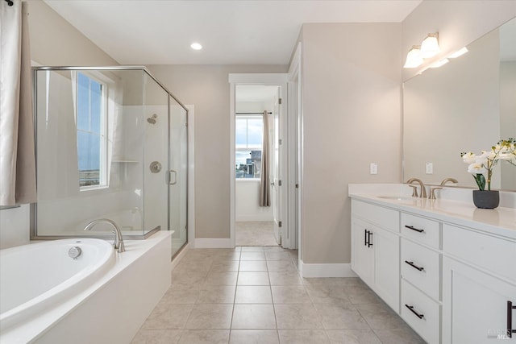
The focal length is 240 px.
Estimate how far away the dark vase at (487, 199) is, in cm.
144.9
